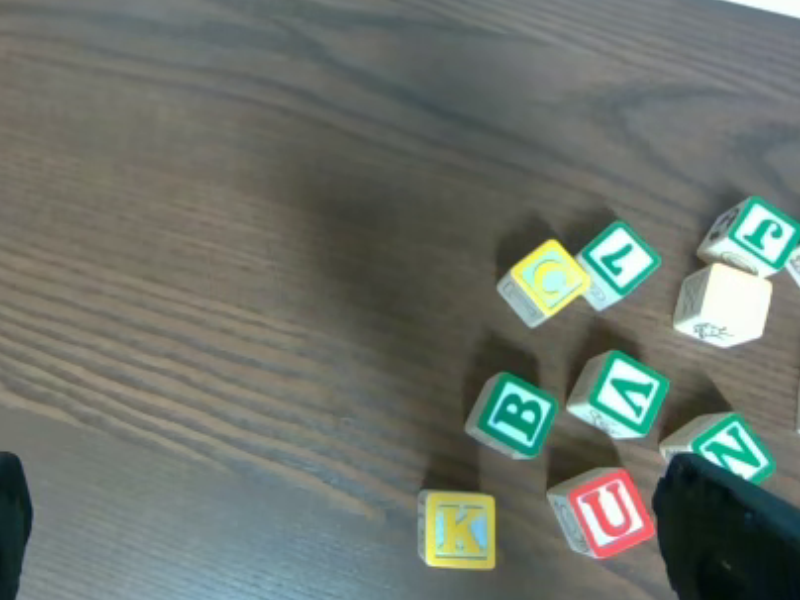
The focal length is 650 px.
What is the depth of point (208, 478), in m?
0.313
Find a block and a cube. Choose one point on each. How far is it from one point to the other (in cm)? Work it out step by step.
Block: at (725, 296), depth ~ 30.8 cm
Cube: at (606, 523), depth ~ 27.8 cm
Offset across the image ~ 12.0 cm
Depth offset = 30.8 - 27.8 = 3.0 cm
Total distance = sqrt(offset across the image**2 + depth offset**2) = sqrt(12.0**2 + 3.0**2) = 12.4 cm
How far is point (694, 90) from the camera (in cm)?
38.1
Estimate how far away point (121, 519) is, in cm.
30.6
